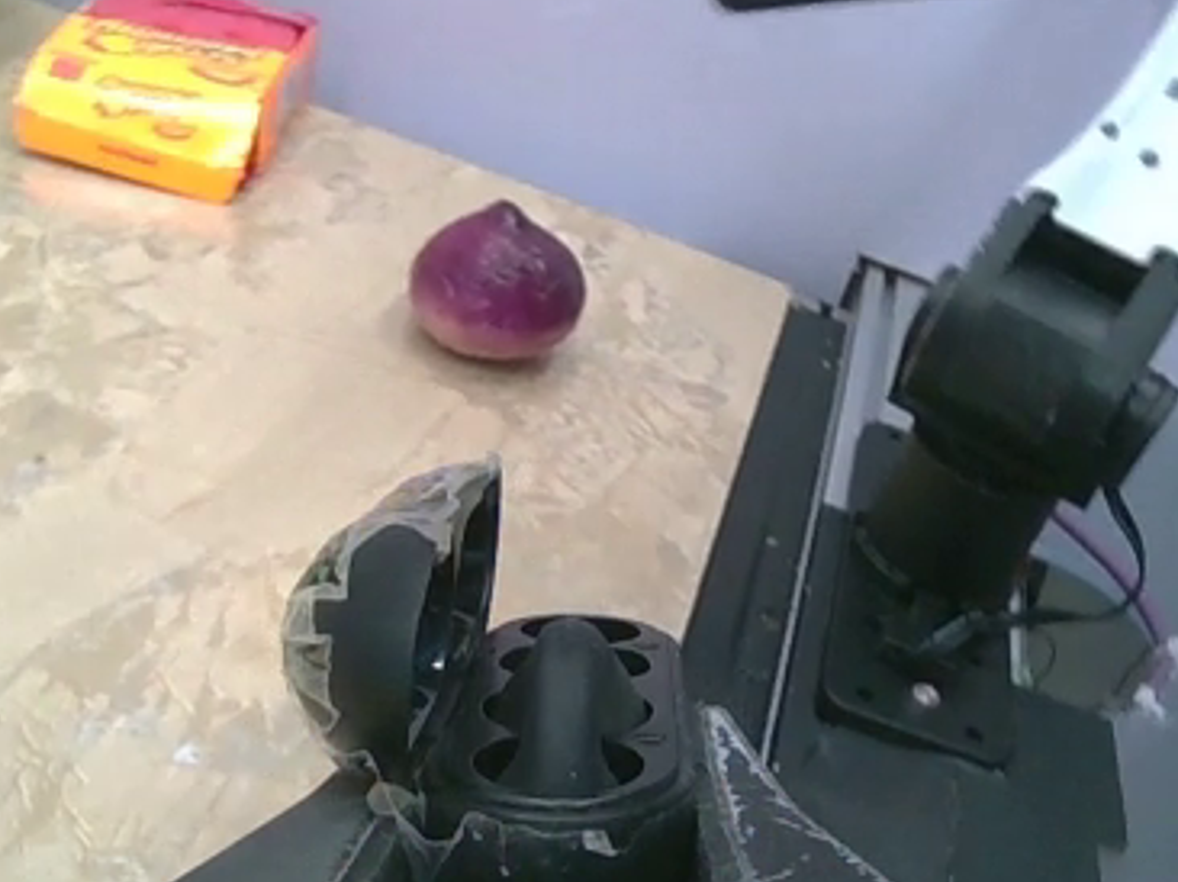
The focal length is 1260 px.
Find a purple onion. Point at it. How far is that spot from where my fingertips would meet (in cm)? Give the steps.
Where the fingertips would meet: at (569, 732), depth ≈ 14.8 cm
Purple onion: at (500, 288), depth ≈ 51.9 cm
Ahead = object depth - fingertip depth = 51.9 - 14.8 = 37.1 cm
Right of the fingertips ≈ -4.9 cm
Down from the fingertips ≈ -12.2 cm
Distance = sqrt(ahead^2 + right^2 + down^2) = sqrt(37.1^2 + (-4.9)^2 + (-12.2)^2) = 39.4 cm
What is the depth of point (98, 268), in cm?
52.0
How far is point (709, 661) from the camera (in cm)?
44.4
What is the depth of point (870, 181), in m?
0.708
